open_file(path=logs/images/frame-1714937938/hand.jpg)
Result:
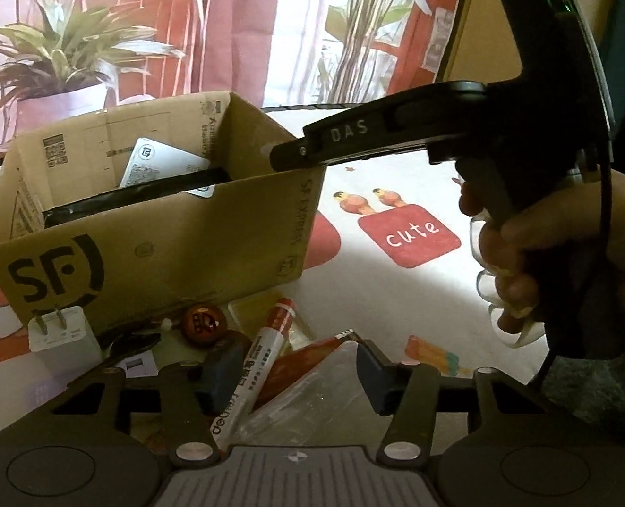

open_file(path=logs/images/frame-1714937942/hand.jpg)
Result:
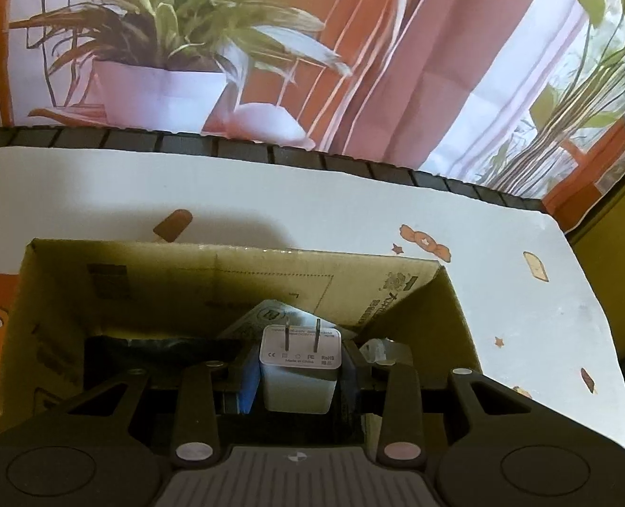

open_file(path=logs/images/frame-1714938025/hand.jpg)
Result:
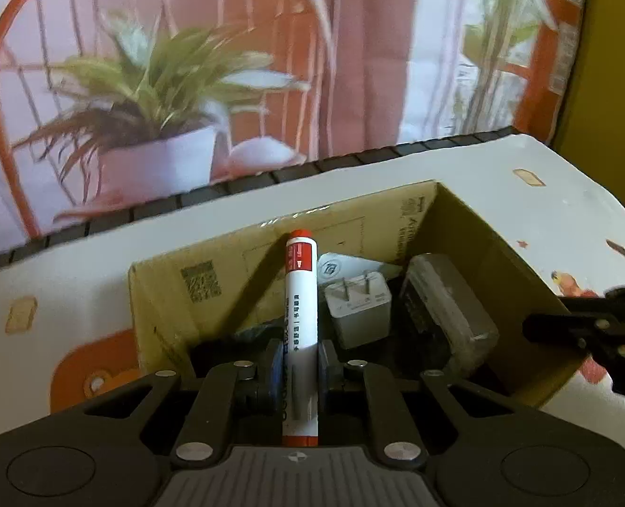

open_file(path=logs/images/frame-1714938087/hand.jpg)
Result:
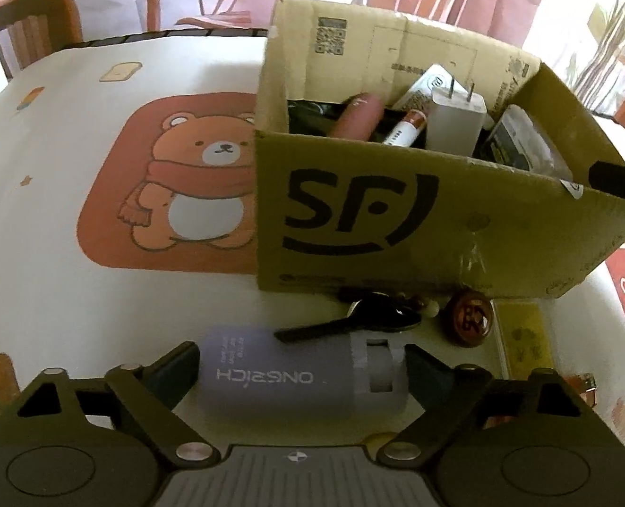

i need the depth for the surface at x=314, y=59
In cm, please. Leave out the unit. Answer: 21.2
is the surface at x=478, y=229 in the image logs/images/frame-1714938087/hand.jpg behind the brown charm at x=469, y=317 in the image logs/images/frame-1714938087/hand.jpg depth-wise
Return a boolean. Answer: False
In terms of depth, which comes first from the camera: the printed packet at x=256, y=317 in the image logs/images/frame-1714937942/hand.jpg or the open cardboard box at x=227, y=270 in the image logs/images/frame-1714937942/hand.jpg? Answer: open cardboard box
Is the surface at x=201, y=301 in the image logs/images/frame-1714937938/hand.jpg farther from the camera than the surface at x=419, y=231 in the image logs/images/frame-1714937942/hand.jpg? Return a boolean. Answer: False
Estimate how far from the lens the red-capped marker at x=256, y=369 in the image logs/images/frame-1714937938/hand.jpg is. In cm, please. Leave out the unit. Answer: 19.0
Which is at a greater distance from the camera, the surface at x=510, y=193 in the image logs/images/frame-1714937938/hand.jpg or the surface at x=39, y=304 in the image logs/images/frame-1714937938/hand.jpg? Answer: surface at x=39, y=304 in the image logs/images/frame-1714937938/hand.jpg
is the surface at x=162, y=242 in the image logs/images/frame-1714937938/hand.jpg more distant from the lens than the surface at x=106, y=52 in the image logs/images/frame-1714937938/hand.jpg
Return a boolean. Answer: False
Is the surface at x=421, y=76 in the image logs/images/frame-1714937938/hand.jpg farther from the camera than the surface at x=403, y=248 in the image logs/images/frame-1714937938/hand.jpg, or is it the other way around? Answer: surface at x=421, y=76 in the image logs/images/frame-1714937938/hand.jpg
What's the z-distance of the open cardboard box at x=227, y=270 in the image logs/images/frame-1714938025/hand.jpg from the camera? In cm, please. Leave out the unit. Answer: 19.8
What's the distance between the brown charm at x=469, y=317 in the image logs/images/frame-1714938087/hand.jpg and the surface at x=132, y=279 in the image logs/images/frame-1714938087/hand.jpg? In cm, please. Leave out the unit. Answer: 18.4
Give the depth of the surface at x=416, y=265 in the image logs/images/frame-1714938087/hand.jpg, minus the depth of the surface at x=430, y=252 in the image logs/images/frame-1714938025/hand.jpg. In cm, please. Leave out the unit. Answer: -8.9
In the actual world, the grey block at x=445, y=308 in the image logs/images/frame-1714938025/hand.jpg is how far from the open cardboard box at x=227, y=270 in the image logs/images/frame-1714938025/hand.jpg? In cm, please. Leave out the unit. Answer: 13.1
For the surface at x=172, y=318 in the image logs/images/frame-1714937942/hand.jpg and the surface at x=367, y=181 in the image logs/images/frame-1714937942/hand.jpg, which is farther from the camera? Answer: surface at x=367, y=181 in the image logs/images/frame-1714937942/hand.jpg
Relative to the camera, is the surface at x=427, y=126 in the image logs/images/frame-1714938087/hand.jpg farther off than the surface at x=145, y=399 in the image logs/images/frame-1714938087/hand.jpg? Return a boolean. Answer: True
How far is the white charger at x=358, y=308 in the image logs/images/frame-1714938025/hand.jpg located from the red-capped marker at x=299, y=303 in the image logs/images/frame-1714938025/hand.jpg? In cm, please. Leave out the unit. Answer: 6.8
